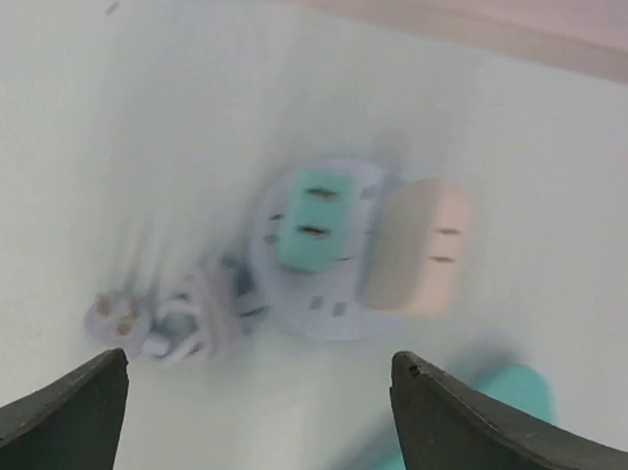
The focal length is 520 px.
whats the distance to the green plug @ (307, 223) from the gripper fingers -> 122 mm
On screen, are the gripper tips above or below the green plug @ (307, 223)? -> below
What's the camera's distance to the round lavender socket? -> 259 mm
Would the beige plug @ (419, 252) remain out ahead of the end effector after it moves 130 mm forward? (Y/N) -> N
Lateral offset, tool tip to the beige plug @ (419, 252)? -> 75 mm right
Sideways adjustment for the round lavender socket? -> 33 mm right
